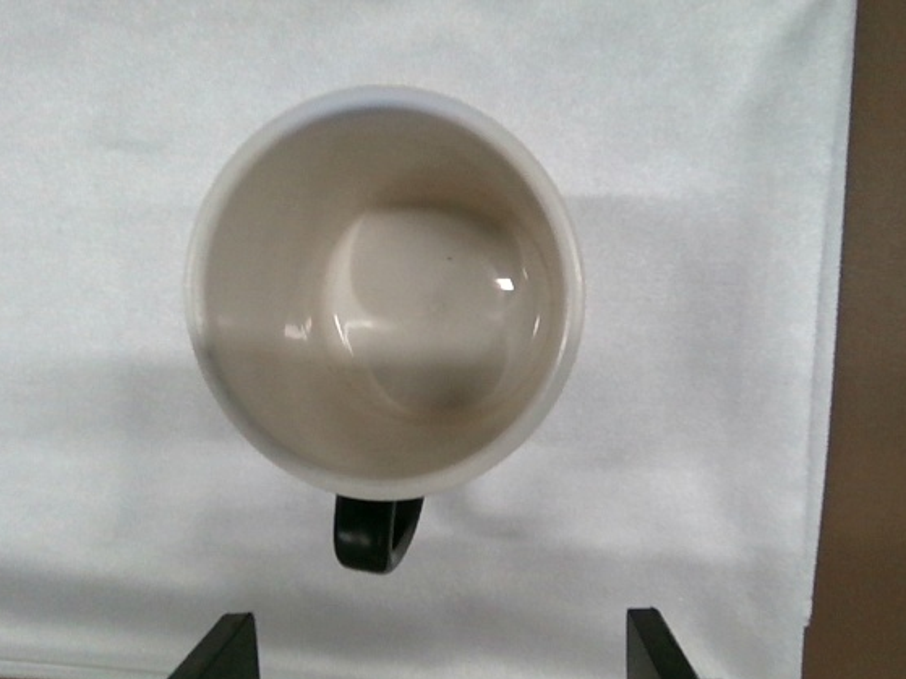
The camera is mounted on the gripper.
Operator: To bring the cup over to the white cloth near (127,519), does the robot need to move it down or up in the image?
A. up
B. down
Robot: B.
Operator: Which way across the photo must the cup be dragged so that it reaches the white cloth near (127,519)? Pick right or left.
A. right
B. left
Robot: B.
